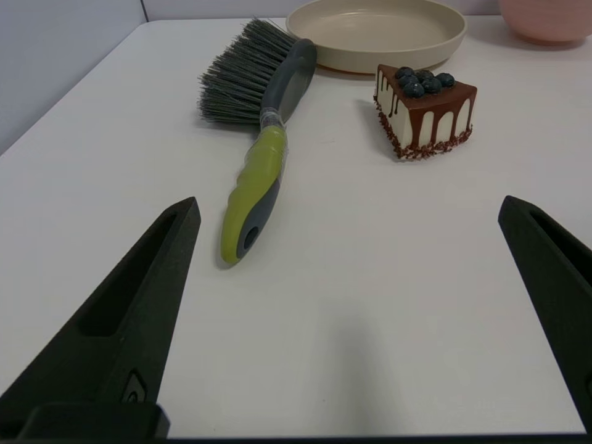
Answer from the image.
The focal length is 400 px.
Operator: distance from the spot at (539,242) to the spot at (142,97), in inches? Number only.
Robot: 16.3
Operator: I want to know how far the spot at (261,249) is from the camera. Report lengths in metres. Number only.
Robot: 0.249
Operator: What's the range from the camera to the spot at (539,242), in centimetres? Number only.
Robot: 9.5
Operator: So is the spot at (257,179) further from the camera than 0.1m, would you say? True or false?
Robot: true
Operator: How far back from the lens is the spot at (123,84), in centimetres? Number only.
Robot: 45.1
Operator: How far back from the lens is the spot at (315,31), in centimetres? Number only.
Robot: 50.7
